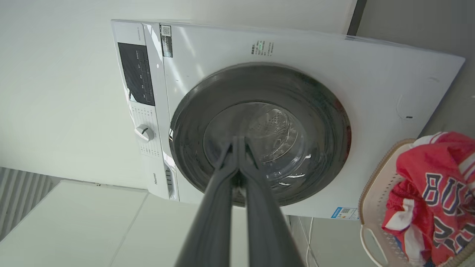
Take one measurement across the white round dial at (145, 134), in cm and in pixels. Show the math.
Real span ≈ 5.2 cm
Opposite edges: (139, 125), (149, 141)
Span in the image = sqrt((149 - 139)^2 + (141 - 125)^2) = 19 px
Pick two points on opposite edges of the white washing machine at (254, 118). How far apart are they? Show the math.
Real span ≈ 81.7 cm
Opposite edges: (129, 107), (419, 134)
Span in the image = sqrt((419 - 129)^2 + (134 - 107)^2) = 291 px
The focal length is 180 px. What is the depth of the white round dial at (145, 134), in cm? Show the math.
Depth = focal length * real span / span in the image = 180 * 5.2 / 19 = 49.3 cm
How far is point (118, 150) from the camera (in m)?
1.275
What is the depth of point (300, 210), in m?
0.681
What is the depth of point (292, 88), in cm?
40.2
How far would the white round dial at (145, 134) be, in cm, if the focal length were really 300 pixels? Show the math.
Depth = focal length * real span / span in the image = 300 * 5.2 / 19 = 82.1 cm
